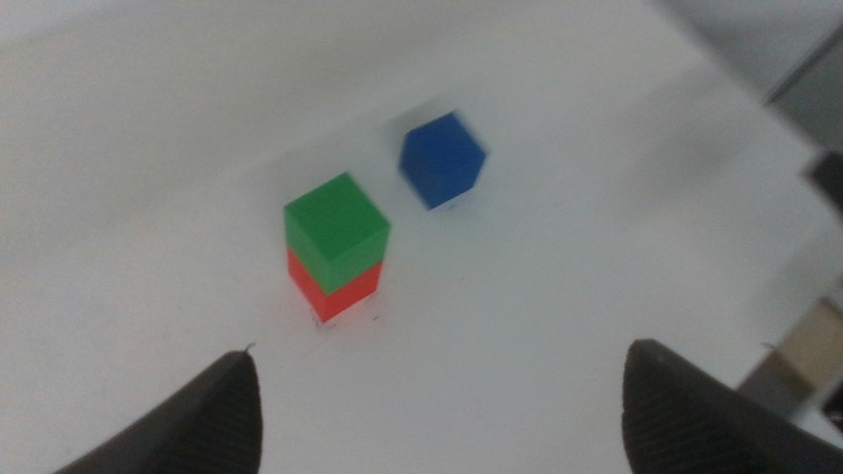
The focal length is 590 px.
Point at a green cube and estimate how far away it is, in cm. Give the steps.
Pixel: (335, 223)
Edges: (310, 192), (362, 271)
Apparent size = √((362 - 310)² + (271 - 192)²) = 95 px
Real size ≈ 6.4 cm
Depth = focal length × real size / apparent size = 590 × 6.4 / 95 = 39.7 cm
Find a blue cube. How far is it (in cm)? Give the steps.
Pixel: (443, 156)
Edges: (419, 128), (464, 191)
Apparent size = √((464 - 419)² + (191 - 128)²) = 77 px
Real size ≈ 6.6 cm
Depth = focal length × real size / apparent size = 590 × 6.6 / 77 = 50.6 cm
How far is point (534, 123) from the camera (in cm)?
57.3
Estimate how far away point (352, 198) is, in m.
0.380
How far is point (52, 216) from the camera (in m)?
0.460
